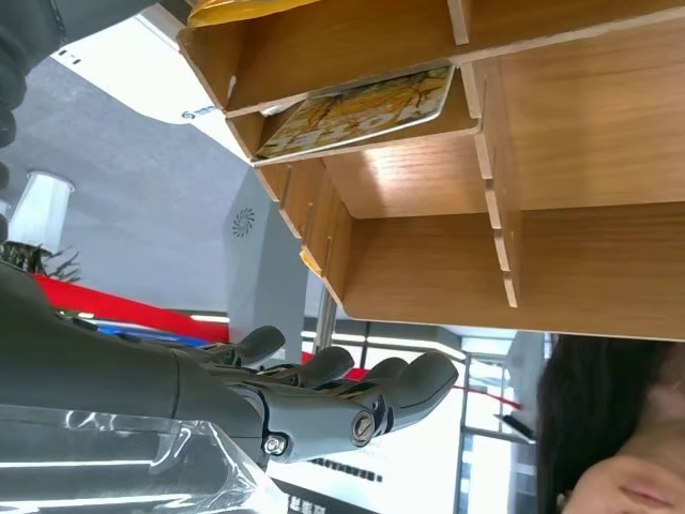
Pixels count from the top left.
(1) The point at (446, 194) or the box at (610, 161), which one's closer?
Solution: The box at (610, 161)
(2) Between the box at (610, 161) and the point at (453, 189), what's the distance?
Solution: 7.1 centimeters
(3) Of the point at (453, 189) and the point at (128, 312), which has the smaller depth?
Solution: The point at (453, 189)
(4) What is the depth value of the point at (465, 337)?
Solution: 531.9 centimeters
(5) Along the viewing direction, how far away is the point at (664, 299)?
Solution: 20.2 centimeters
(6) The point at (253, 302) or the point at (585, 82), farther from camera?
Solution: The point at (253, 302)
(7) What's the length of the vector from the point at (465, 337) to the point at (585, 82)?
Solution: 538.7 centimeters
